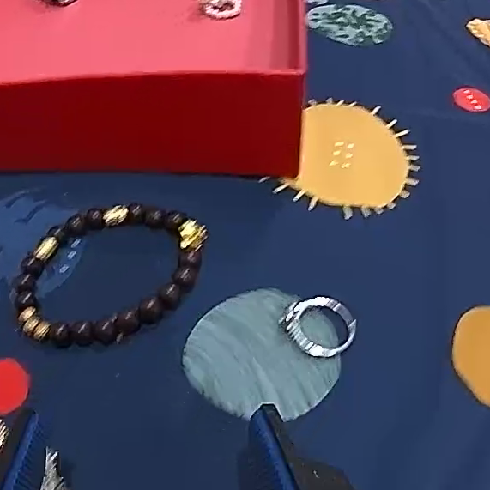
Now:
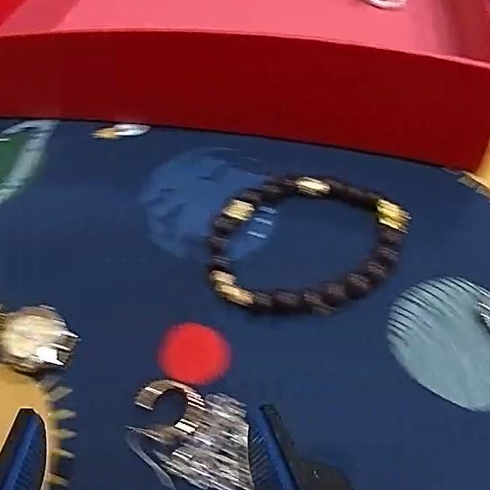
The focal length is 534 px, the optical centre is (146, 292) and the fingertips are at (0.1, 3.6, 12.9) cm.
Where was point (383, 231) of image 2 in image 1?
[183, 252]
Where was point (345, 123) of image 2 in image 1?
[147, 149]
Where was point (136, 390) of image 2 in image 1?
out of view
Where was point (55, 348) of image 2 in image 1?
out of view
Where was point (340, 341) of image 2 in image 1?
[133, 365]
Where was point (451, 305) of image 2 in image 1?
[254, 318]
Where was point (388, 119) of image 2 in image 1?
[186, 140]
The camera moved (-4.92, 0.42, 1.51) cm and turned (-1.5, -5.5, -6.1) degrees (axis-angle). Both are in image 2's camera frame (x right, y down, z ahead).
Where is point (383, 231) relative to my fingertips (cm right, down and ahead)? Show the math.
In image 1: (183, 252)
Lens distortion: too large to triangulate
Estimated depth ≈ 17.0 cm
Right of the camera ≈ 8.2 cm
Down from the camera ≈ -2.1 cm
From the fingertips = (right, down, depth) - fingertips = (8.2, -2.1, 17.0) - (0.1, 3.6, 12.9) = (8.1, -5.7, 4.1) cm
If I closed now, would that point be between the fingertips? no
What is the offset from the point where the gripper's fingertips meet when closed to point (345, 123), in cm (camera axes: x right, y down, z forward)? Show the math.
In image 1: (147, 149)
Lens distortion: too large to triangulate
Estimated depth ≈ 18.4 cm
Right of the camera ≈ 7.5 cm
Down from the camera ≈ -6.4 cm
From the fingertips = (right, down, depth) - fingertips = (7.5, -6.4, 18.4) - (0.1, 3.6, 12.9) = (7.4, -10.0, 5.5) cm
If I closed now, would that point be between the fingertips? no
